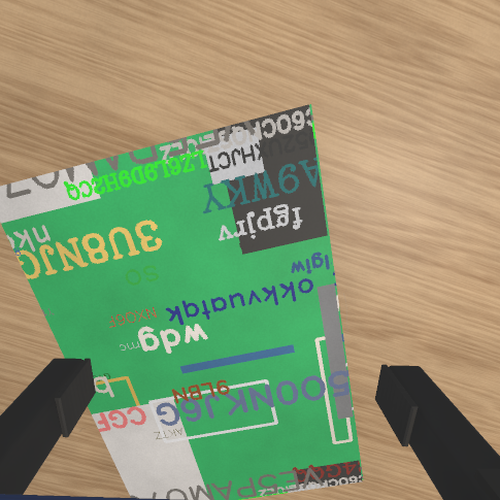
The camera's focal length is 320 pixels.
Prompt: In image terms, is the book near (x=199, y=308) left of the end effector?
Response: yep

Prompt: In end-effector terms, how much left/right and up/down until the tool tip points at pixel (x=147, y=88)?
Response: Needs 3.5 cm left and 10.2 cm up to point at pixel (x=147, y=88).

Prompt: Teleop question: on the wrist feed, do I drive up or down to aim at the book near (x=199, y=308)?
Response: Needs to go up.

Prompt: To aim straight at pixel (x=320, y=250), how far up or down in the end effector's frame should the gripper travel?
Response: Pixel (x=320, y=250) is 3.9 cm up.

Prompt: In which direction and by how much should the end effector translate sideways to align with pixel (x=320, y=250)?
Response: Maybe 3.6 cm right.

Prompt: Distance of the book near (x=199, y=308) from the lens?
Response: Depth: 14.6 cm.

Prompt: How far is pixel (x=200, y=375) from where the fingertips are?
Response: 4.8 cm.

